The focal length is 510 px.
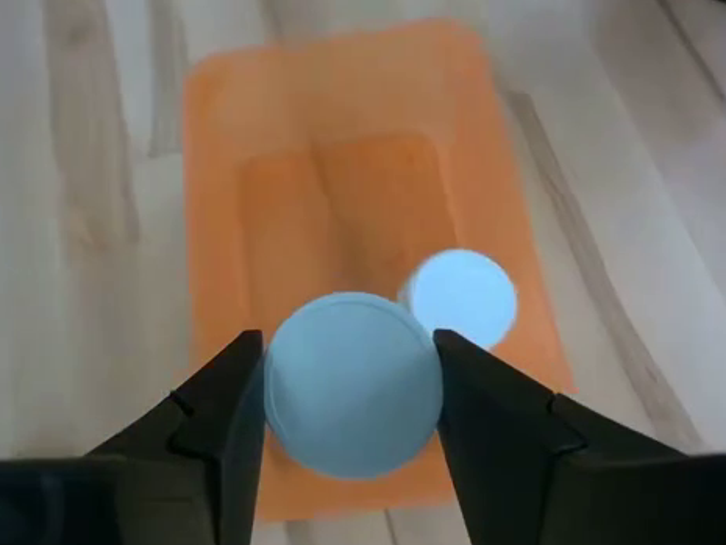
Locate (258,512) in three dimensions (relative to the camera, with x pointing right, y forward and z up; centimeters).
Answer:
(-4.6, 22.0, -10.6)

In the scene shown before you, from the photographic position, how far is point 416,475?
0.743 ft

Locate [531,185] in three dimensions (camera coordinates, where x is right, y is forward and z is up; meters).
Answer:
(0.085, 0.267, 0.044)

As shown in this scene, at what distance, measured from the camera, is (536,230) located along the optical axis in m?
0.260

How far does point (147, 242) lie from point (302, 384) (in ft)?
0.634

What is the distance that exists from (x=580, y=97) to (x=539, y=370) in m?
0.148

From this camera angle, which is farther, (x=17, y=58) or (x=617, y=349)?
(x=17, y=58)

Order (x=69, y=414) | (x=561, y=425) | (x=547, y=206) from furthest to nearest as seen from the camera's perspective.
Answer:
(x=547, y=206) > (x=69, y=414) > (x=561, y=425)

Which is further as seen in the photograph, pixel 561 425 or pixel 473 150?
pixel 473 150

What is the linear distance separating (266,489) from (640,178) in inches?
9.31

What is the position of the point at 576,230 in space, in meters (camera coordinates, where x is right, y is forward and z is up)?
(0.104, 0.261, 0.021)

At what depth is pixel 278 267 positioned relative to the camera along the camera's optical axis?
253mm

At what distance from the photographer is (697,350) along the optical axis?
0.802 feet

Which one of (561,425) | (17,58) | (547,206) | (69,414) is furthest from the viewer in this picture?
(17,58)

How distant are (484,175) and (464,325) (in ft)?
0.396

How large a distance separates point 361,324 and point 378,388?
1.2 centimetres

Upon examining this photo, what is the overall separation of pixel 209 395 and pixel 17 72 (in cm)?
31.5

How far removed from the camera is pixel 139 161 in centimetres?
26.9

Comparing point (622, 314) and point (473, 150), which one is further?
point (473, 150)

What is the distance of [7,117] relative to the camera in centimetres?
27.7

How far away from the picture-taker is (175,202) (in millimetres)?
263

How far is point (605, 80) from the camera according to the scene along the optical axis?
0.936 feet

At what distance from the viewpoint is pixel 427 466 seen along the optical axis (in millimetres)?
227
